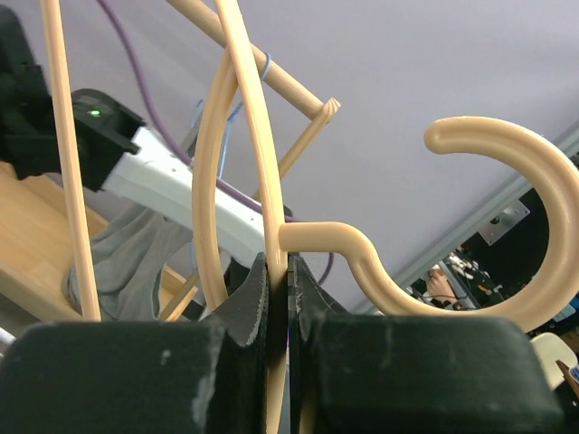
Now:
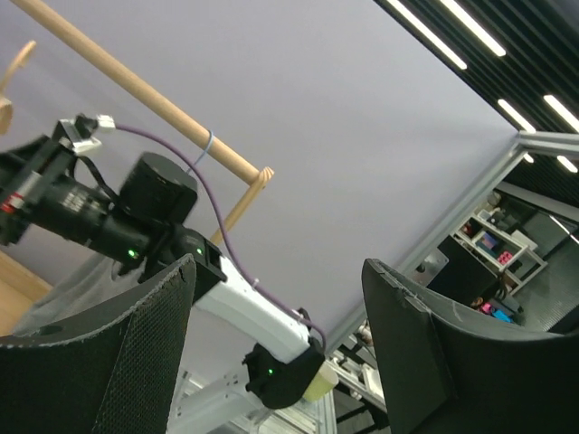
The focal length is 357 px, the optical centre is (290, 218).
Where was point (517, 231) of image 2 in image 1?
out of view
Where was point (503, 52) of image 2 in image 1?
out of view
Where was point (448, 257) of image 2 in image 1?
[529, 208]
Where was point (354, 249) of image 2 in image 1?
[420, 195]
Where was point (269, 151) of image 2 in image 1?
[330, 81]
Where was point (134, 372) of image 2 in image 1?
on the gripper
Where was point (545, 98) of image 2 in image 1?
out of view
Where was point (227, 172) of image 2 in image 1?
[283, 105]
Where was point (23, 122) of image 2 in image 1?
[69, 50]
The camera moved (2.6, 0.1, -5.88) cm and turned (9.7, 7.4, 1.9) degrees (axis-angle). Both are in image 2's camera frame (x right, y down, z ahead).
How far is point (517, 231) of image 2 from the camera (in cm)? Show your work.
Match in image 1: out of view, so can't triangulate
Estimated depth ≈ 527.3 cm
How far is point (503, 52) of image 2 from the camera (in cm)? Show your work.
Match in image 1: out of view, so can't triangulate
Estimated depth ≈ 298.2 cm
